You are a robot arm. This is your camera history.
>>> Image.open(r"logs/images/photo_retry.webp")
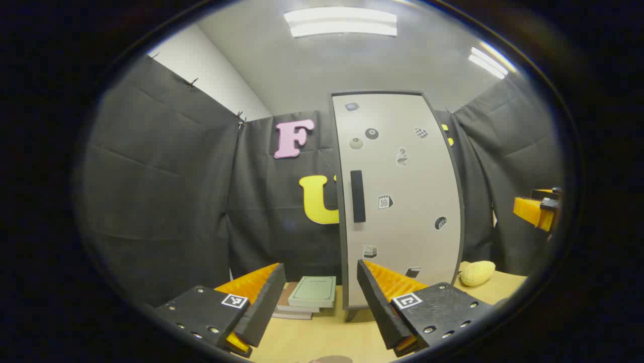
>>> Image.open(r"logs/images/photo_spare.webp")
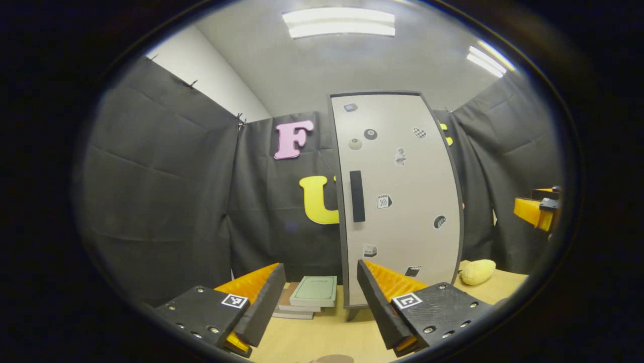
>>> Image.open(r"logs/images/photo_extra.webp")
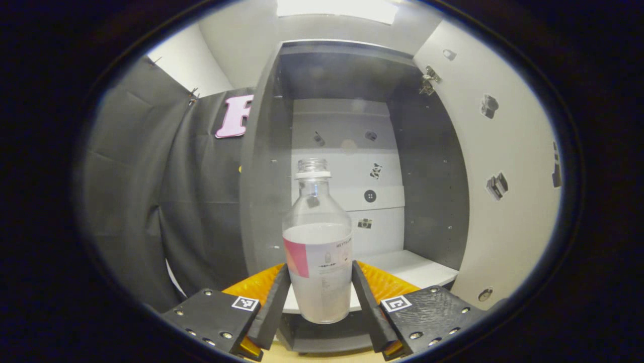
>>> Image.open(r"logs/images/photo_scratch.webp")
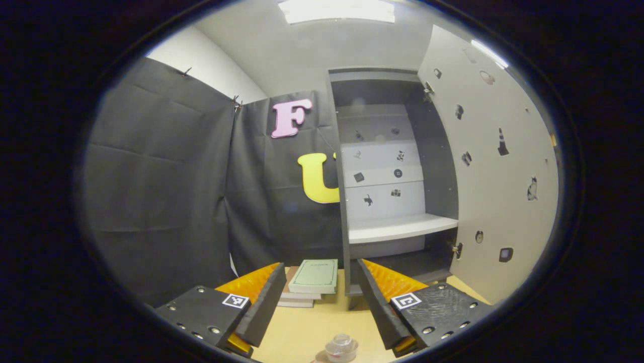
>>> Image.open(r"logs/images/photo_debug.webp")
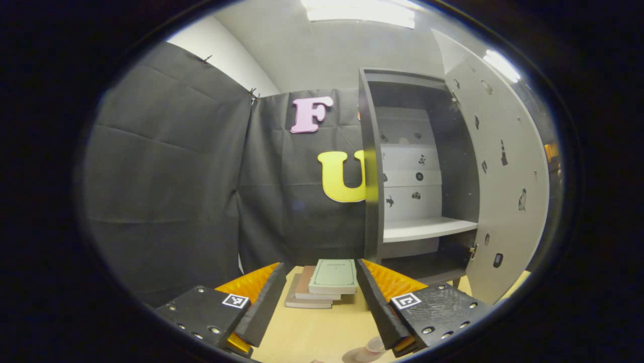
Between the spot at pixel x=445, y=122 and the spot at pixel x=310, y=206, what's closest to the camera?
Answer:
The spot at pixel x=445, y=122.
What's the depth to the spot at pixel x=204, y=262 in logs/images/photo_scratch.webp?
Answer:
63.9 centimeters.
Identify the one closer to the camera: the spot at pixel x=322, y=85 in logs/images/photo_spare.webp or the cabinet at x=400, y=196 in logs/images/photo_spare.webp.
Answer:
The cabinet at x=400, y=196 in logs/images/photo_spare.webp.
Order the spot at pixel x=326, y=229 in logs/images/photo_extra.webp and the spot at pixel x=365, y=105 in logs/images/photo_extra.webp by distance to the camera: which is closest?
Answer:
The spot at pixel x=326, y=229 in logs/images/photo_extra.webp.
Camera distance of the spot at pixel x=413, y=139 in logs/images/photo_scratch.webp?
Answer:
66.2 centimeters.
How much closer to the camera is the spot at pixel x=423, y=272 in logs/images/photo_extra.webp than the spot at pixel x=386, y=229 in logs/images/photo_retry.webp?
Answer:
13.3 centimeters.
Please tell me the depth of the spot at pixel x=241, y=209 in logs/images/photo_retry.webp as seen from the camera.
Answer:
99.3 centimeters.
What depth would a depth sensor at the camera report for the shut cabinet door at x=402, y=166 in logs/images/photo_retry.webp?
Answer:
41.6 centimeters.
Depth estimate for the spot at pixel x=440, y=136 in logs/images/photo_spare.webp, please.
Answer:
39.7 centimeters.
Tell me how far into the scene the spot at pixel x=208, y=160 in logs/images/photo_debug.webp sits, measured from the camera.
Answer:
73.6 centimeters.
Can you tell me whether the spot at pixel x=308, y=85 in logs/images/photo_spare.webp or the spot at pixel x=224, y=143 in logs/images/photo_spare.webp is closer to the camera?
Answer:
The spot at pixel x=224, y=143 in logs/images/photo_spare.webp.
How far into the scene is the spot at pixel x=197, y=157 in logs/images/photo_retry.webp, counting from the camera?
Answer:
78.2 centimeters.
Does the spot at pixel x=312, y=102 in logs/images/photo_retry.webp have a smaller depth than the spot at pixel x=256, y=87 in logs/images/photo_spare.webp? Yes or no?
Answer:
No.
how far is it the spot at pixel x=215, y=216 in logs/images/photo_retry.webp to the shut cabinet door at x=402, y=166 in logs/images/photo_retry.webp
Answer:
106.8 centimeters.
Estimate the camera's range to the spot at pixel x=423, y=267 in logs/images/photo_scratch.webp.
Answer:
41.7 centimeters.
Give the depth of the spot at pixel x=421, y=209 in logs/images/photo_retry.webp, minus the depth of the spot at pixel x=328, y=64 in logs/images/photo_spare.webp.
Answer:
-128.6 centimeters.
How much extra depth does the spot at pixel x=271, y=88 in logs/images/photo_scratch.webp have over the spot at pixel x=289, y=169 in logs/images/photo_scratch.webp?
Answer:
137.4 centimeters.
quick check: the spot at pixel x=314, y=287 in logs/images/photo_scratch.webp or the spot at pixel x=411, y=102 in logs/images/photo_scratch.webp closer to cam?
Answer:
The spot at pixel x=314, y=287 in logs/images/photo_scratch.webp.
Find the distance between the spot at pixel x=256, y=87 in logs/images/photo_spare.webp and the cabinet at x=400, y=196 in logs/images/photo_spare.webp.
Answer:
274.2 centimeters.
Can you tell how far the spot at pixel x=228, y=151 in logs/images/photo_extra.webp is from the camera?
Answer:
71.2 centimeters.
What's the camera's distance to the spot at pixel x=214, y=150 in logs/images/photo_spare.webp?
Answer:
96.4 centimeters.
